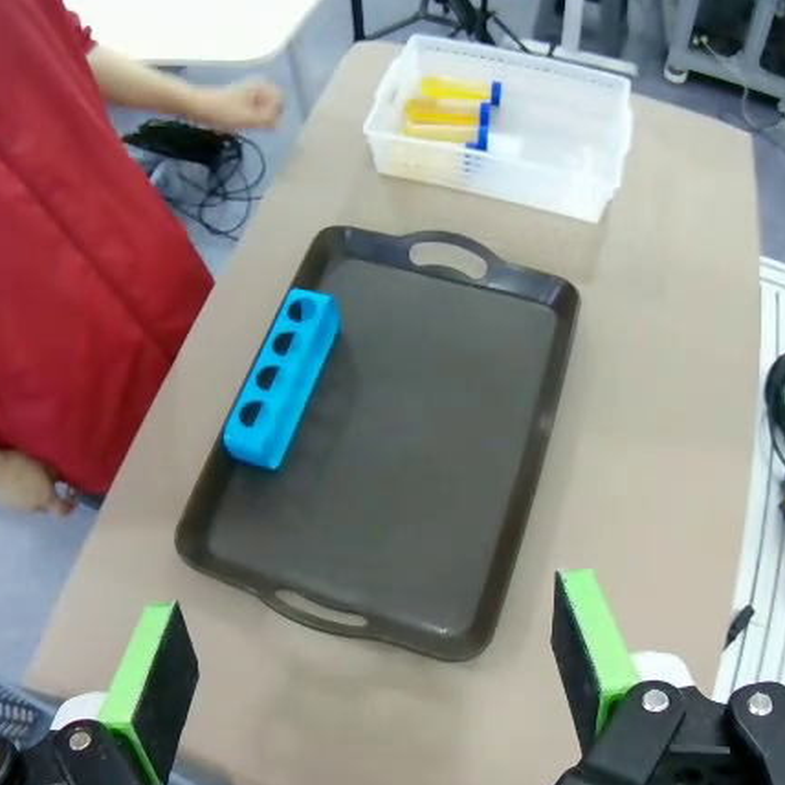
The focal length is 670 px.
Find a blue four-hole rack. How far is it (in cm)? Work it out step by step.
Pixel: (279, 378)
Edge pixels: (244, 463), (320, 292)
Span in pixels = √((320 - 244)² + (463 - 292)²) = 187 px
Actual span ≈ 17.6 cm
Depth = focal length × actual span / span in pixels = 670 × 17.6 / 187 = 63.1 cm
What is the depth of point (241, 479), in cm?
61.8
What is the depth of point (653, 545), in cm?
54.0
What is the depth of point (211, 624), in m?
0.568
